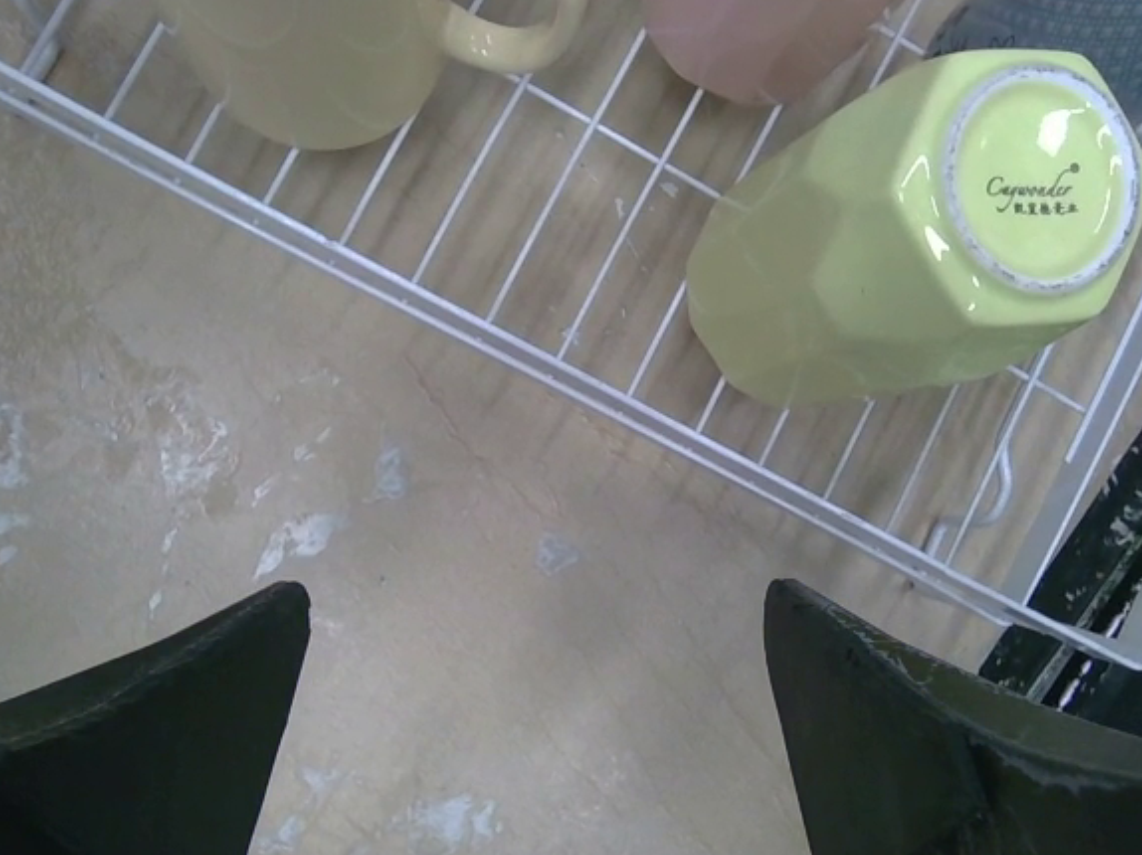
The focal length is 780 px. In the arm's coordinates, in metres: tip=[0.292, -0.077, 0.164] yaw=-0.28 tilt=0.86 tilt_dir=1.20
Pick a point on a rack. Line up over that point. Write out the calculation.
Rack: at (617, 348)
Going straight down, the gripper lands at: (507, 547)
Gap right in the image ≈ 0.043 m
Gap up in the image ≈ 0.078 m
Image right, in the arm's axes = (cos(yaw), sin(yaw)) = (cos(-0.28), sin(-0.28)) = (0.961, -0.276)
Image up, in the arm's axes = (-sin(yaw), cos(yaw)) = (0.276, 0.961)
Move = gap right × image right + gap up × image up = 0.043 × (0.961, -0.276) + 0.078 × (0.276, 0.961) = (0.063, 0.063) m
Target = tip + move = (0.292, -0.077) + (0.063, 0.063) = (0.355, -0.014) m
Distance to move = √(0.063² + 0.063²) = 0.089 m
Lined up to begin with (within 0.02 m)? 0.089 ≥ 0.02, so no
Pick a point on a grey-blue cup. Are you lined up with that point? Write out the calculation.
Grey-blue cup: at (1139, 34)
Going straight down, the gripper lands at: (507, 547)
Gap right in the image ≈ 0.165 m
Gap up in the image ≈ 0.144 m
Image right, in the arm's axes = (cos(yaw), sin(yaw)) = (cos(-0.28), sin(-0.28)) = (0.961, -0.276)
Image up, in the arm's axes = (-sin(yaw), cos(yaw)) = (0.276, 0.961)
Move = gap right × image right + gap up × image up = 0.165 × (0.961, -0.276) + 0.144 × (0.276, 0.961) = (0.198, 0.093) m
Target = tip + move = (0.292, -0.077) + (0.198, 0.093) = (0.490, 0.016) m
Distance to move = √(0.198² + 0.093²) = 0.219 m
Lined up (within 0.02 m)? 0.219 ≥ 0.02, so no
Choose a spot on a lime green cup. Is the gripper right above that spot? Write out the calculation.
Lime green cup: at (940, 229)
Going straight down, the gripper lands at: (507, 547)
Gap right in the image ≈ 0.084 m
Gap up in the image ≈ 0.075 m
Image right, in the arm's axes = (cos(yaw), sin(yaw)) = (cos(-0.28), sin(-0.28)) = (0.961, -0.276)
Image up, in the arm's axes = (-sin(yaw), cos(yaw)) = (0.276, 0.961)
Move = gap right × image right + gap up × image up = 0.084 × (0.961, -0.276) + 0.075 × (0.276, 0.961) = (0.101, 0.049) m
Target = tip + move = (0.292, -0.077) + (0.101, 0.049) = (0.393, -0.028) m
Distance to move = √(0.101² + 0.049²) = 0.112 m
Lined up (within 0.02 m)? 0.112 ≥ 0.02, so no
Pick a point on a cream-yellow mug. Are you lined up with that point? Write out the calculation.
Cream-yellow mug: at (317, 68)
Going straight down, the gripper lands at: (507, 547)
Gap right in the image ≈ -0.056 m
Gap up in the image ≈ 0.137 m
Image right, in the arm's axes = (cos(yaw), sin(yaw)) = (cos(-0.28), sin(-0.28)) = (0.961, -0.276)
Image up, in the arm's axes = (-sin(yaw), cos(yaw)) = (0.276, 0.961)
Move = gap right × image right + gap up × image up = -0.056 × (0.961, -0.276) + 0.137 × (0.276, 0.961) = (-0.016, 0.147) m
Target = tip + move = (0.292, -0.077) + (-0.016, 0.147) = (0.276, 0.070) m
Distance to move = √((-0.016)² + 0.147²) = 0.148 m
Lined up (within 0.02 m)? 0.148 ≥ 0.02, so no
